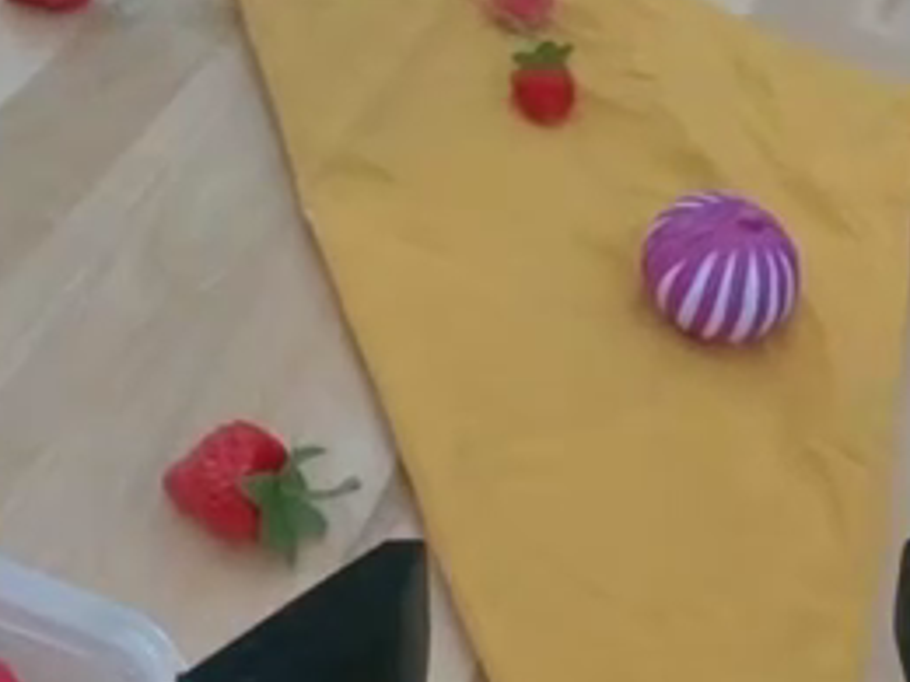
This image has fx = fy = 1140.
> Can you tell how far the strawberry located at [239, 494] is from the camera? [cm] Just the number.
30.7
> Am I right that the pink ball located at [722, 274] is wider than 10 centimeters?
no
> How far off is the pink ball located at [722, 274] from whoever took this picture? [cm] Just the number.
37.8
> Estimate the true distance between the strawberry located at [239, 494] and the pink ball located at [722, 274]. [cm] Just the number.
17.1
